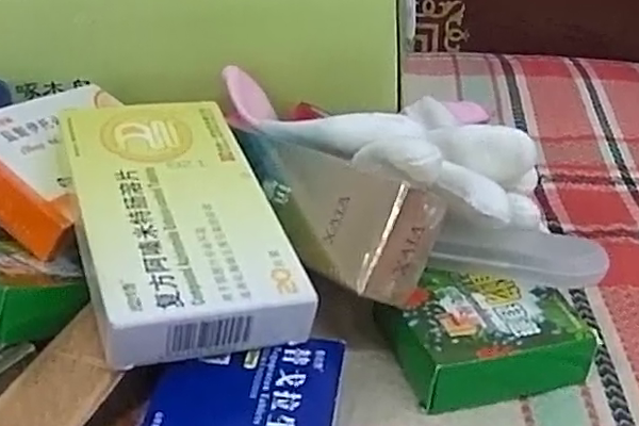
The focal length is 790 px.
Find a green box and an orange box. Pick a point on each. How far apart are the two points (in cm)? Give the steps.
Green box: at (475, 341), depth ~ 25.4 cm
Orange box: at (1, 159), depth ~ 27.9 cm
Offset across the image ~ 18.2 cm
Depth offset = 27.9 - 25.4 = 2.5 cm
Distance = sqrt(offset across the image**2 + depth offset**2) = sqrt(18.2**2 + 2.5**2) = 18.4 cm
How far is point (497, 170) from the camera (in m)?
0.285
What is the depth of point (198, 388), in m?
0.242
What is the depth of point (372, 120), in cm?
28.3
